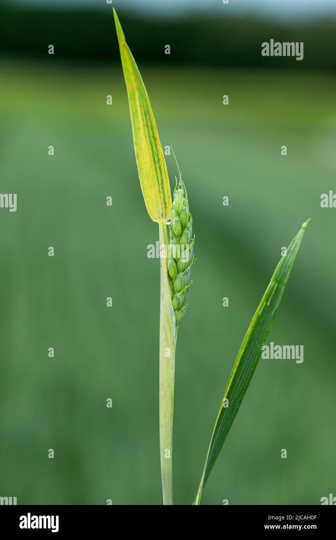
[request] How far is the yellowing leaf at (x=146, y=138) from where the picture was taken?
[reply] around 25.7 cm
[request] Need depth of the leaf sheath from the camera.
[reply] around 27.4 cm
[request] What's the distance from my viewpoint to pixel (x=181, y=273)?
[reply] around 27.3 cm
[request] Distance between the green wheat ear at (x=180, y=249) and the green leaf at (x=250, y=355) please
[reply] around 6.5 cm
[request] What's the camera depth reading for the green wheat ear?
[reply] around 27.3 cm
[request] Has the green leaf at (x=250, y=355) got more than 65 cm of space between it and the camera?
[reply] no
